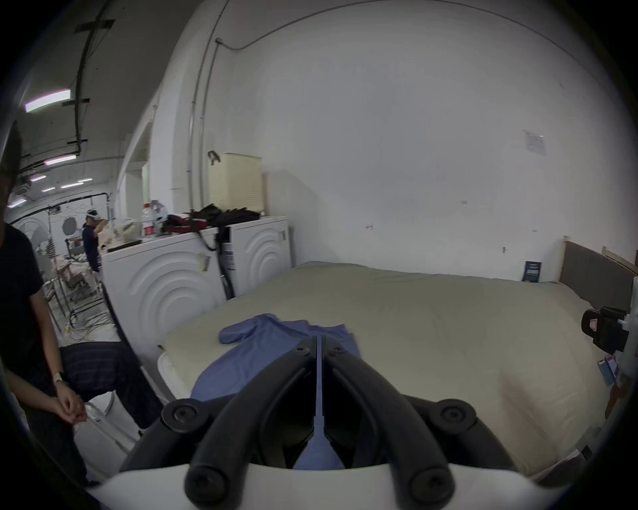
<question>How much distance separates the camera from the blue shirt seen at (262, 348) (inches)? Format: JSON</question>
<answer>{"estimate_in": 20.0}</answer>
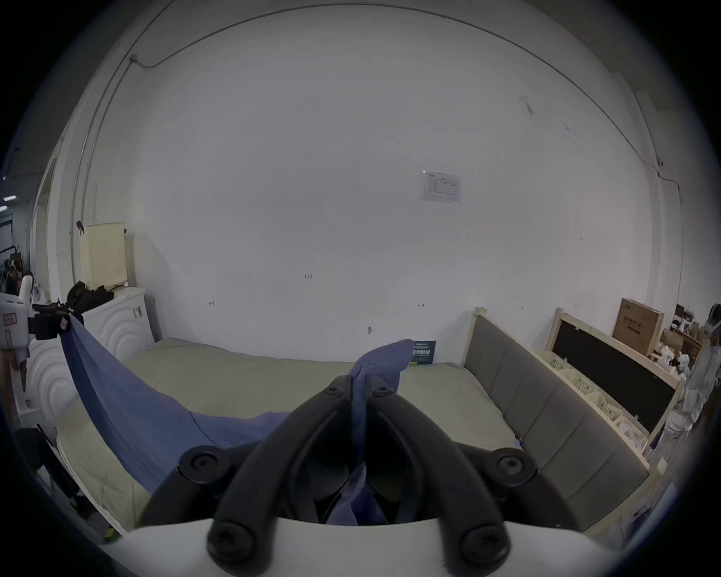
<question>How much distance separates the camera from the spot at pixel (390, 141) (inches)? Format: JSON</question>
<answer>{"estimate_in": 36.4}</answer>
